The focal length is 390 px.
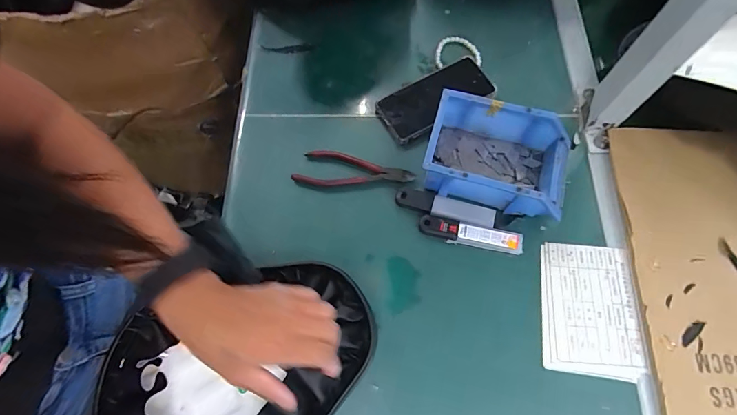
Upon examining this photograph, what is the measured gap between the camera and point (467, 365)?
0.450 meters

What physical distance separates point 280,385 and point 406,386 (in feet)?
0.596

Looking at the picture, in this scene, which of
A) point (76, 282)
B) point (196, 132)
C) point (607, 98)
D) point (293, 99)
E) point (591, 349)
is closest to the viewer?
point (76, 282)

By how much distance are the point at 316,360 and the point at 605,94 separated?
0.493m

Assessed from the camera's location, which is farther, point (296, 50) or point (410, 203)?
point (296, 50)

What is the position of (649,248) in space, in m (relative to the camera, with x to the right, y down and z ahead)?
(0.349, 0.051, 0.481)

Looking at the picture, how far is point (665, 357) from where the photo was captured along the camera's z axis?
1.438 feet

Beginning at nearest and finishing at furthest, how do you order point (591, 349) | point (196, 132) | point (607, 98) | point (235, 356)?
1. point (235, 356)
2. point (591, 349)
3. point (607, 98)
4. point (196, 132)

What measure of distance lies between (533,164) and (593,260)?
0.144 m

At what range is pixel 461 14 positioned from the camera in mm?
641

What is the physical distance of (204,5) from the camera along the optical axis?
0.666 metres

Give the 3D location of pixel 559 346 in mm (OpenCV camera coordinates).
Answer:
(223, 162, 452)

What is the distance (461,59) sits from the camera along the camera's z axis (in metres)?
0.583

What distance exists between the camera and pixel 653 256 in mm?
478

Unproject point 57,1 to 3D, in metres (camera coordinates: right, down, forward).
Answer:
(-0.589, -0.391, 0.734)

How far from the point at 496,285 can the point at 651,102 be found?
0.308 metres

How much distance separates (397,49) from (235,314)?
481mm

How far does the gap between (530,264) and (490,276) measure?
5.6 centimetres

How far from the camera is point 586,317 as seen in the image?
46.3 centimetres

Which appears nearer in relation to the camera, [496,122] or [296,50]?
[496,122]

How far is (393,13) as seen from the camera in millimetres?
629

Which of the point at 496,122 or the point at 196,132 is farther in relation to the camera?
the point at 196,132

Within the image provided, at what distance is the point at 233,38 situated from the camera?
0.735 metres
